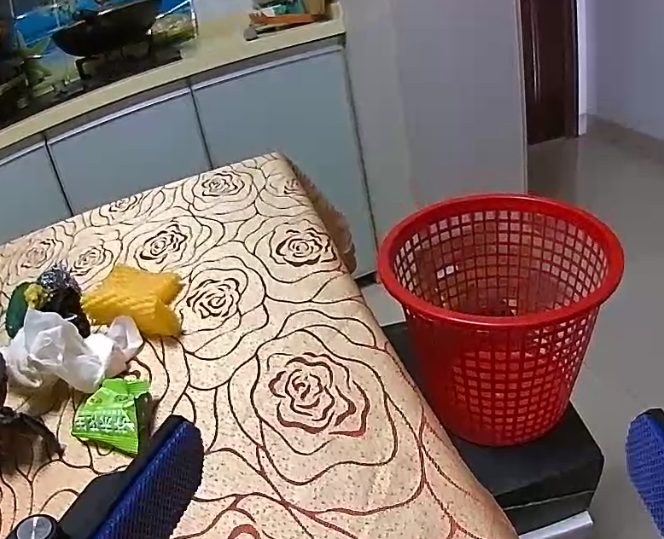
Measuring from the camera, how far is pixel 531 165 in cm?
212.4

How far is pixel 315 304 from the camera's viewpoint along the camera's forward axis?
40.1 centimetres

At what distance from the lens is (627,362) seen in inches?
44.11

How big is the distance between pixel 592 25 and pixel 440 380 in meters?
2.308

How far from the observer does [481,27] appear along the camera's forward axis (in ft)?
3.339

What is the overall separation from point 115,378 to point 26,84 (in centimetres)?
148.8

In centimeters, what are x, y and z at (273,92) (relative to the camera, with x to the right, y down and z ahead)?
(-14.8, -42.1, 120.7)

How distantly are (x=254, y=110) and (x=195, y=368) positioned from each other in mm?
961

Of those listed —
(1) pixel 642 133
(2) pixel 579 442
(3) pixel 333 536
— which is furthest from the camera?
(1) pixel 642 133

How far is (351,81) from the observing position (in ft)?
4.101

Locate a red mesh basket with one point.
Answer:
[501,312]

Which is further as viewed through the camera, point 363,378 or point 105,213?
point 105,213

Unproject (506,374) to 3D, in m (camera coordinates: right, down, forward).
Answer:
(0.136, 0.083, 0.391)

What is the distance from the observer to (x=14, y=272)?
58.6 centimetres

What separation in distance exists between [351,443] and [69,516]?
8.72 inches

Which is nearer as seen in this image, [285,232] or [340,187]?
[285,232]

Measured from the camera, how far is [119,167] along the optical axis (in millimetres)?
1150

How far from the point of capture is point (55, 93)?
1.189 meters
